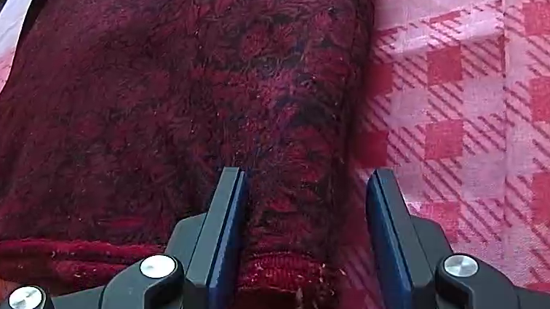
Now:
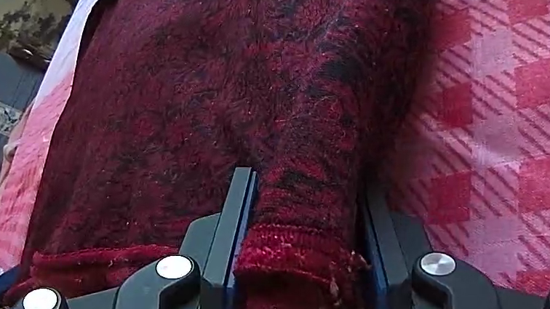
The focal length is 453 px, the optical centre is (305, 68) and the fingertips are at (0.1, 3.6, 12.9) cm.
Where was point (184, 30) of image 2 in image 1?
[131, 38]
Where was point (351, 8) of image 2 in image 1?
[310, 64]
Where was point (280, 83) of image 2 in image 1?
[226, 111]
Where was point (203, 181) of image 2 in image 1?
[144, 185]
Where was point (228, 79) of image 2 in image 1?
[172, 94]
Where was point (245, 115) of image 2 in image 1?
[188, 133]
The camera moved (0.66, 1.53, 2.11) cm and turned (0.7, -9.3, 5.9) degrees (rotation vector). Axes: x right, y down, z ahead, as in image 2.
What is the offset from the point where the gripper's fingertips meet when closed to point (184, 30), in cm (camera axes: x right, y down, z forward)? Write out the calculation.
Same point in image 1: (131, 38)
Lens distortion: small
Without the rotation = (131, 38) rotated by (-0.7, 9.3, -5.9) degrees = (209, 58)
Disparity in y = 58 − 30 = 28 px
Pixels from centre = 58 − 68 = -10 px
Depth = (focal length × move down − pixels from centre × move ahead) / disparity = (453 × 1.53 − (-10) × 2.11) / 28 = (693.09 − (-21.1)) / 28 = 714.19 / 28 = 25.5 cm
Right of the camera ≈ -7.0 cm
Down from the camera ≈ -2.2 cm
Offset = (right, down, depth) − fingertips = (-7.0, -2.2, 25.5) − (0.1, 3.6, 12.9) = (-7.1, -5.8, 12.6) cm
Between the fingers? no
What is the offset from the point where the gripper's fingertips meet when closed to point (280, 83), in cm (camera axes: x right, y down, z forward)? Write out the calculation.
Same point in image 1: (226, 111)
Lens distortion: small
Without the rotation = (226, 111) rotated by (-0.7, 9.3, -5.9) degrees = (305, 120)
Disparity in y = 120 − 83 = 37 px
Pixels from centre = 120 − 68 = 52 px
Depth = (focal length × move down − pixels from centre × move ahead) / disparity = (453 × 1.53 − 52 × 2.11) / 37 = (693.09 − 109.72) / 37 = 583.37 / 37 = 15.8 cm
Right of the camera = (x − centre x) × depth / focal length = (280 − 305) × 15.8 / 453 = -0.9 cm
Down from the camera = (y − centre y) × depth / focal length = (83 − 68) × 15.8 / 453 = 0.5 cm
Offset = (right, down, depth) − fingertips = (-0.9, 0.5, 15.8) − (0.1, 3.6, 12.9) = (-1.0, -3.1, 2.9) cm
Between the fingers? no
